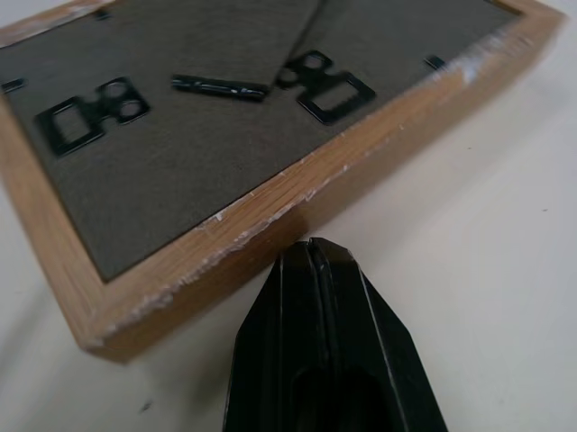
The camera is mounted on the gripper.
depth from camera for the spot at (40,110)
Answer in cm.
Approximately 10.4 cm.

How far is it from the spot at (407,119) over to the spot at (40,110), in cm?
10.6 cm

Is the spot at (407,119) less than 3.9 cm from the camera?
Nope

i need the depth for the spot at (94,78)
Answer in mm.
That's 111 mm.

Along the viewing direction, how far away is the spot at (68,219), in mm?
About 81 mm.

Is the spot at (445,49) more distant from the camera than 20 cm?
Nope

